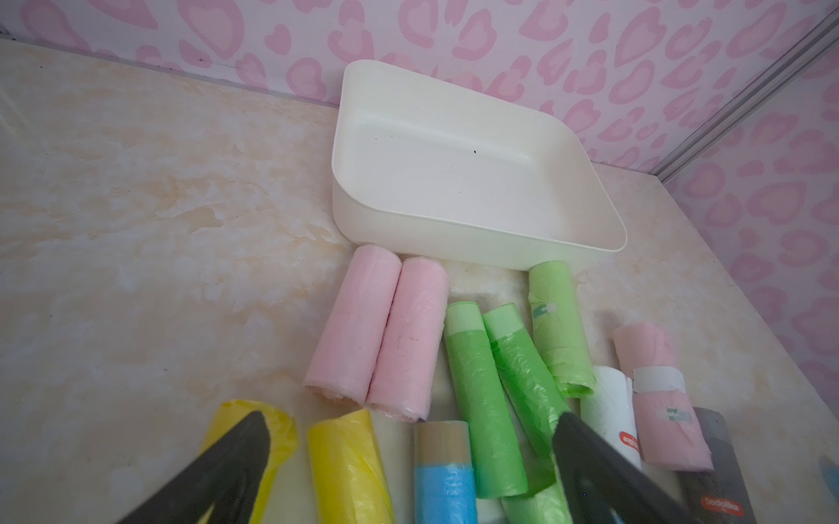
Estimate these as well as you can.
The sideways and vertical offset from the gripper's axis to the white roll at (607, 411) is 18.0 cm to the right and 14.7 cm down.
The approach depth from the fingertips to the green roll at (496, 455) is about 7.3 cm.
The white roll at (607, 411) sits 26.1 cm from the gripper's fingertips.
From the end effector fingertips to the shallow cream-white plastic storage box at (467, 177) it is 39.9 cm.
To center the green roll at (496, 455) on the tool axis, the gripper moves 6.5 cm to the right and 13.4 cm down.
